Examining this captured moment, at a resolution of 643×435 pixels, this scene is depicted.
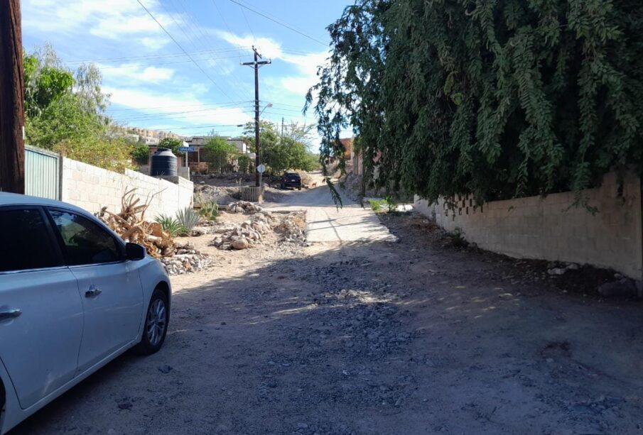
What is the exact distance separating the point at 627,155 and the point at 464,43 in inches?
91.7

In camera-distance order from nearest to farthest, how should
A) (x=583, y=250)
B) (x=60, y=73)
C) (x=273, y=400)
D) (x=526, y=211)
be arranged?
1. (x=273, y=400)
2. (x=583, y=250)
3. (x=526, y=211)
4. (x=60, y=73)

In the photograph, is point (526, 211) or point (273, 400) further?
point (526, 211)

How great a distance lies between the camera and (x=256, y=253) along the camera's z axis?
47.5ft

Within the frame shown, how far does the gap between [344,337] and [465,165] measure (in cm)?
261

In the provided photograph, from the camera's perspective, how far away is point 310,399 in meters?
4.31

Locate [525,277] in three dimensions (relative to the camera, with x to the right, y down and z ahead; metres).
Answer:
(3.63, 1.06, 8.74)

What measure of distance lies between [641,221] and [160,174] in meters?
17.5

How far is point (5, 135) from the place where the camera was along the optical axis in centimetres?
661

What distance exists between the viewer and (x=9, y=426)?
3006 mm

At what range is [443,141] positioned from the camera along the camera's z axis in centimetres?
653

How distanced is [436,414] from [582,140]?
3247 millimetres

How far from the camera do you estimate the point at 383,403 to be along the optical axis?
4230 millimetres

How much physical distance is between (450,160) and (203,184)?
34803 millimetres

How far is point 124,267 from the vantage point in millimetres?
4715

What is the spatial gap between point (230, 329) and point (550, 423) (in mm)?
4142

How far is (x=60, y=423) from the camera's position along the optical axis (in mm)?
3730

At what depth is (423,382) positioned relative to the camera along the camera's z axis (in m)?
4.71

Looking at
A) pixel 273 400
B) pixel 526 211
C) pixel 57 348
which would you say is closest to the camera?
pixel 57 348

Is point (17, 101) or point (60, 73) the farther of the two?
point (60, 73)

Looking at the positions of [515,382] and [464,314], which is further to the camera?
[464,314]

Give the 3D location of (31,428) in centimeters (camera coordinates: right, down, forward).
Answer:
(-214, 157, 363)

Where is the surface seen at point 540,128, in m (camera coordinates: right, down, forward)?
(2.20, -0.89, 4.93)
